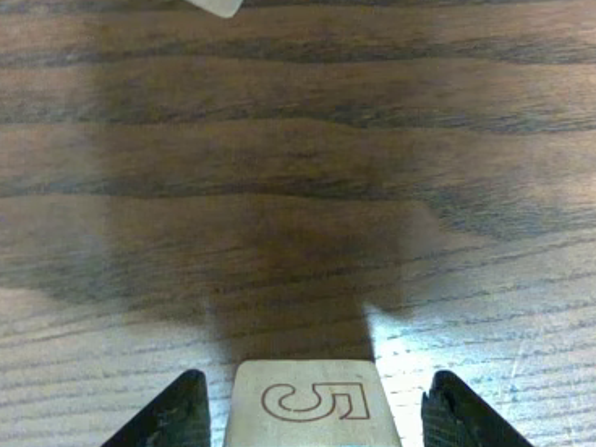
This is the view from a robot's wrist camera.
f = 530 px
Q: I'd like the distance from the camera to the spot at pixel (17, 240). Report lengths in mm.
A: Maybe 106 mm.
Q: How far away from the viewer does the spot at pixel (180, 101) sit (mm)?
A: Its depth is about 101 mm.
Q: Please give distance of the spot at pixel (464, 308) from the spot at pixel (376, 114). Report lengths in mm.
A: Looks like 45 mm.
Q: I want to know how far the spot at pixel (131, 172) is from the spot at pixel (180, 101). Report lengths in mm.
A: My estimate is 17 mm.
